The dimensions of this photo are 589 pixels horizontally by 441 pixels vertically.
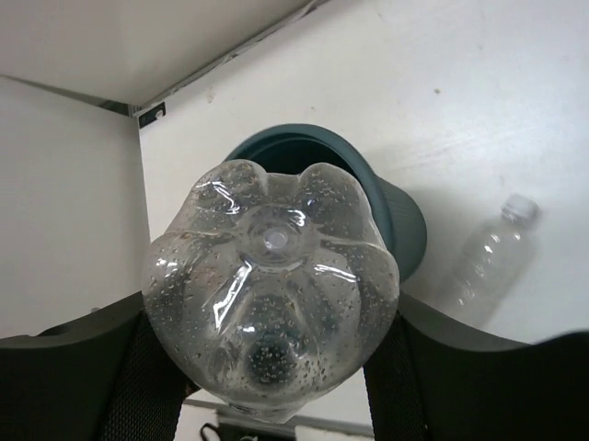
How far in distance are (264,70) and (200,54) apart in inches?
6.49

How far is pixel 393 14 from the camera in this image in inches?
21.01

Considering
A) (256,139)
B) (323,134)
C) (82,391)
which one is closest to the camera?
(82,391)

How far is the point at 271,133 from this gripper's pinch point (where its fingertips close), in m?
0.232

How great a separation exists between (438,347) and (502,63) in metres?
0.512

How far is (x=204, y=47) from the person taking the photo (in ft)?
2.345

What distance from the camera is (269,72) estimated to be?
26.22 inches

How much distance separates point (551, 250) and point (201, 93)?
689 mm

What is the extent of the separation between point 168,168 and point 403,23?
0.569m

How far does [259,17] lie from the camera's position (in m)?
0.651

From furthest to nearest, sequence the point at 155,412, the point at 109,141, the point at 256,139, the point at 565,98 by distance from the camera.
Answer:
the point at 109,141
the point at 565,98
the point at 256,139
the point at 155,412

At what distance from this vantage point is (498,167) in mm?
458

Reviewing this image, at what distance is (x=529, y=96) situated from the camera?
43.8cm

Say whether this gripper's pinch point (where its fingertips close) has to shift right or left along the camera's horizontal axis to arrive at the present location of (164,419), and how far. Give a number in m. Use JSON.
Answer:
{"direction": "left", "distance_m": 0.032}

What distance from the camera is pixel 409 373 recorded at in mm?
77

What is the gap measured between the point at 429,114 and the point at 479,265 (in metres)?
0.219

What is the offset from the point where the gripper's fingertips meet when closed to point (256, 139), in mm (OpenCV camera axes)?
(-33, -104, 215)

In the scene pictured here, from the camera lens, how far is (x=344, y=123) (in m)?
0.579

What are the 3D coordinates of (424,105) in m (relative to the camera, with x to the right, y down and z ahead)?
(0.184, -0.172, 0.509)

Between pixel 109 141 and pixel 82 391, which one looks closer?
pixel 82 391

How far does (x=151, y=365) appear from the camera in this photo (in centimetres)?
9.4

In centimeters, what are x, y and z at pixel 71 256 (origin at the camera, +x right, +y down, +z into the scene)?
(-48.3, 6.6, 77.2)

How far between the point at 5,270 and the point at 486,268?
822 millimetres

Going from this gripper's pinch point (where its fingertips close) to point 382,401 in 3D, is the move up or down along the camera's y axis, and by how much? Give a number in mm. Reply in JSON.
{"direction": "down", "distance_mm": 33}

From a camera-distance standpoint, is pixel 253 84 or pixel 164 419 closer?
pixel 164 419

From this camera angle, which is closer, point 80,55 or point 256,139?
point 256,139

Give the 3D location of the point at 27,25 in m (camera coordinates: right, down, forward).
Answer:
(-0.445, -0.335, 0.594)
